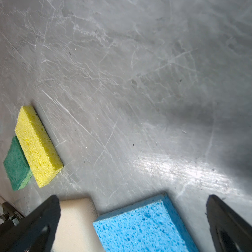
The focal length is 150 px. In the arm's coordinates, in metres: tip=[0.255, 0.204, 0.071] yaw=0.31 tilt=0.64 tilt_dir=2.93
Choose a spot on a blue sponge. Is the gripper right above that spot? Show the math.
Blue sponge: at (143, 228)
Going straight down, the gripper lands at: (168, 165)
Error right in the image ≈ -0.019 m
Error up in the image ≈ -0.064 m
Image right, in the arm's axes = (cos(yaw), sin(yaw)) = (cos(0.31), sin(0.31)) = (0.952, 0.305)
Image up, in the arm's axes = (-sin(yaw), cos(yaw)) = (-0.305, 0.952)
Move = error right · image right + error up · image up = -0.019 · (0.952, 0.305) + (-0.064) · (-0.305, 0.952) = (0.001, -0.067) m
Goal = tip + move = (0.255, 0.204) + (0.001, -0.067) = (0.256, 0.137) m
Distance to move = √(0.001² + (-0.067)²) = 0.067 m
Lined up (within 0.02 m)? 0.067 ≥ 0.02, so no
